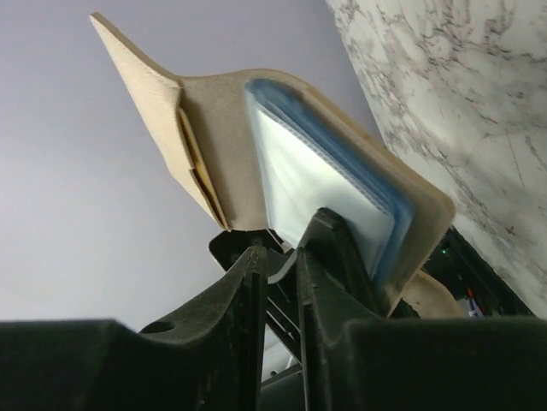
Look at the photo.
Looking at this photo, what's the depth of pixel (85, 88)? Give it in centimetres. No need to be exact. Answer: 60
What's the depth of pixel (323, 127) in this frame? Give it in centimetres. No need to be exact. Answer: 11
Tell me: pixel (18, 70) or pixel (197, 289), which is nearer the camera? Answer: pixel (18, 70)
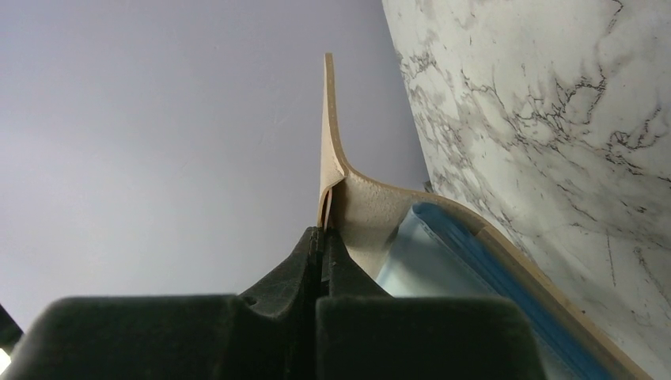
Looking at this photo, what's the depth of pixel (644, 259)? Give it in centimetres. No need to be exact. Answer: 14
What's the depth of pixel (616, 160) in this frame? Give it in centimetres. No need to be exact. Answer: 14
Tell me: pixel (193, 258) or pixel (630, 19), which is nearer the camera? Answer: pixel (630, 19)
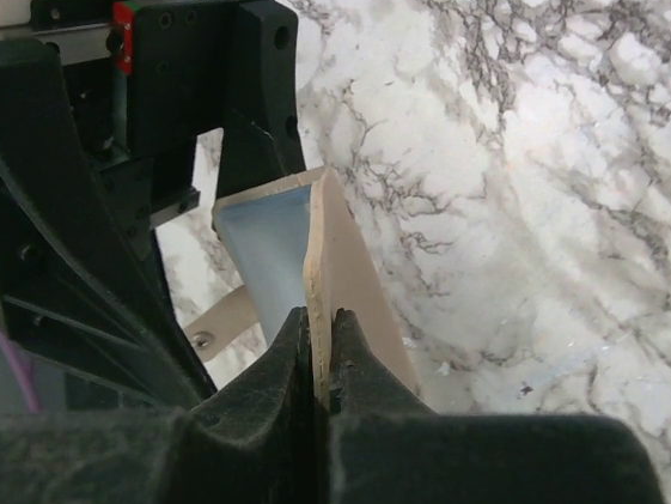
Looking at this photo, what's the depth of pixel (659, 13)? Give it in centimetres. No need to be exact. Answer: 30
What's the depth of pixel (384, 92) in this frame? Give it in centimetres. No need to be exact. Answer: 39
Tell me: pixel (257, 413) or pixel (401, 278), which is nearer the camera? Answer: pixel (257, 413)
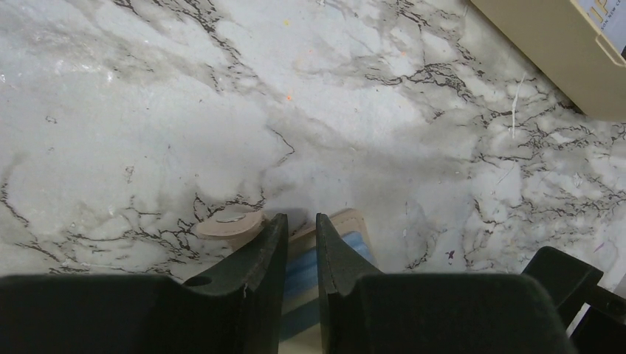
Looking at this photo, what's the depth of pixel (24, 47)? Give it in centimetres. No need to be exact. Answer: 11
What's the depth of pixel (88, 123) in this frame? Give it in centimetres. No need to be exact. Answer: 12
Tell me: pixel (516, 149) or pixel (249, 282), which is nearer the camera? Answer: pixel (249, 282)
